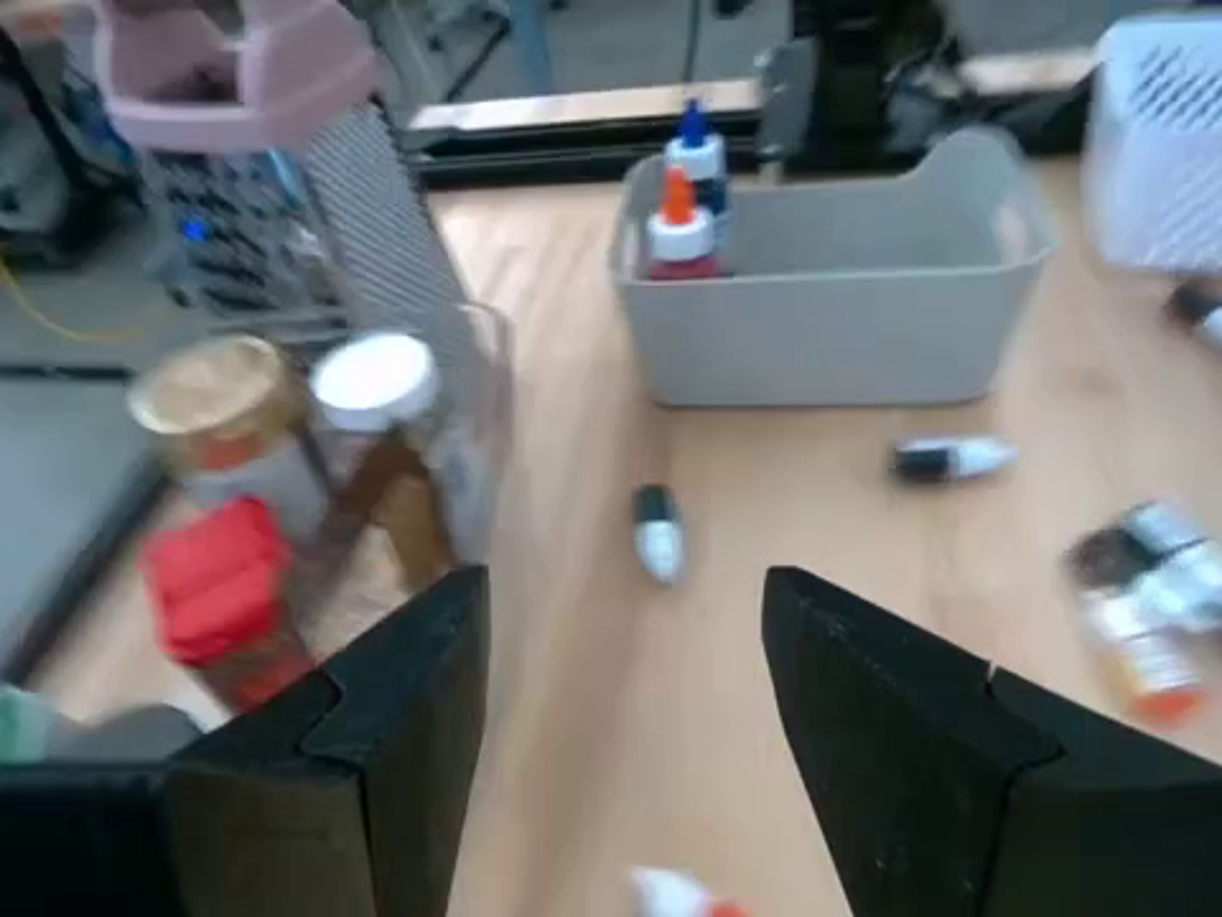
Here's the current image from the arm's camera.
> The red bottle at (683, 225), length end to end?
A: 8.1 centimeters
B: 5.0 centimeters
B
> Compared to 6 centimeters, is the red bottle at (683, 225) wider?
A: Yes
B: No
B
> Guess how far the red bottle at (683, 225) is from the lens.
A: 37.4 centimeters
B: 11.6 centimeters
C: 20.8 centimeters
D: 6.4 centimeters
A
